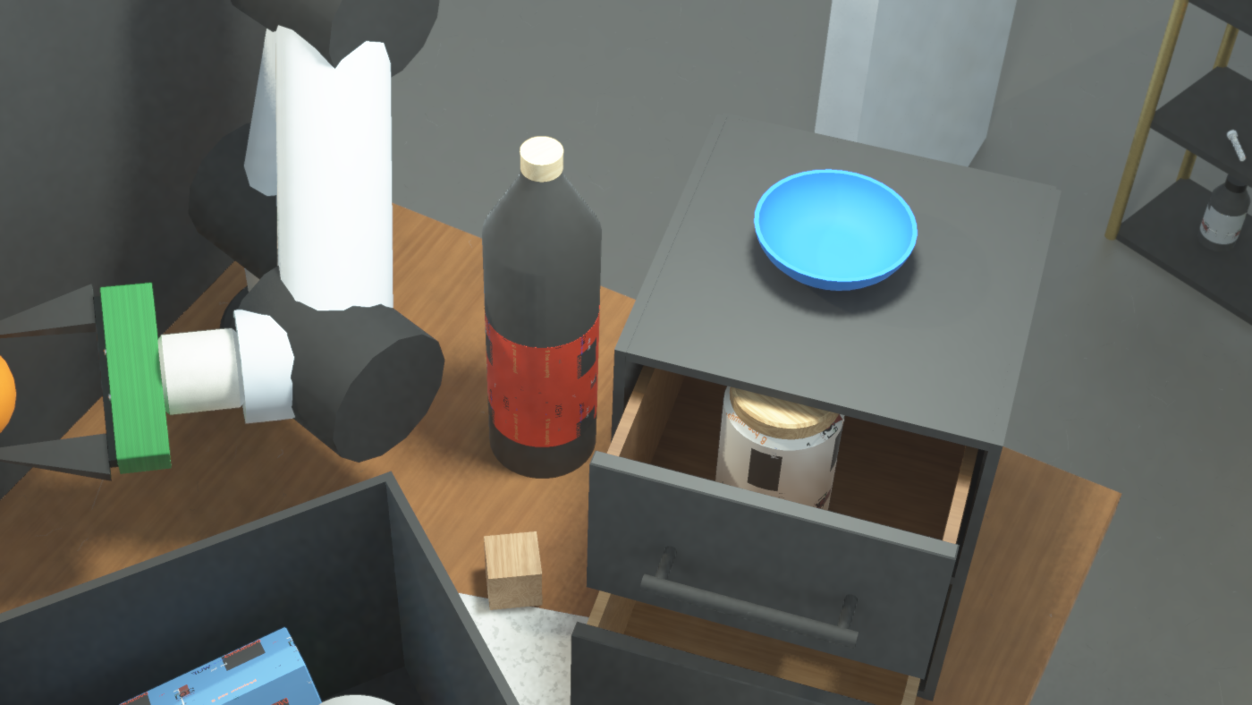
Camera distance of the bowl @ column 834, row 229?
From the lens, the bowl @ column 834, row 229 is about 129 cm away.

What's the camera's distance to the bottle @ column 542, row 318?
The bottle @ column 542, row 318 is at a depth of 138 cm.

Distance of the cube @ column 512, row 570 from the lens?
Seen from the camera, the cube @ column 512, row 570 lies at a depth of 140 cm.

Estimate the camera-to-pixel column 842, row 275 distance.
The camera sees pixel column 842, row 275 at a depth of 126 cm.

